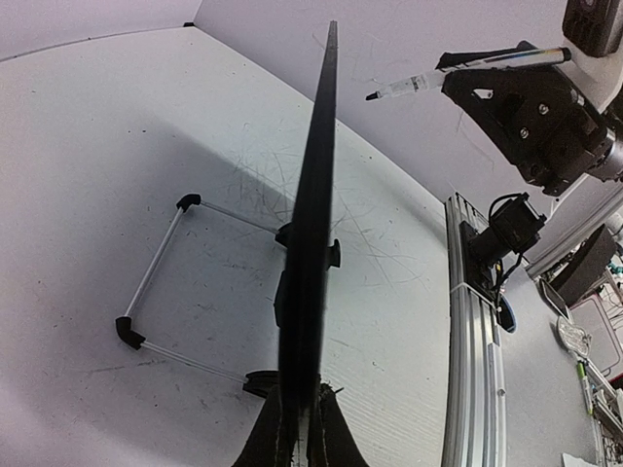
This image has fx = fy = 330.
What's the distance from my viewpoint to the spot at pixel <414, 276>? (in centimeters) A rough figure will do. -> 44
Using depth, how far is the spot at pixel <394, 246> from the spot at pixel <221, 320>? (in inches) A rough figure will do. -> 12
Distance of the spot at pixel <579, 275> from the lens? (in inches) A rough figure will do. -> 33
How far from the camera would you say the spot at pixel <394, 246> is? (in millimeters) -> 466
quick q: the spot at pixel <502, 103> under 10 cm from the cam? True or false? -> False.
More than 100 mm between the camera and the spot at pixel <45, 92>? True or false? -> True.
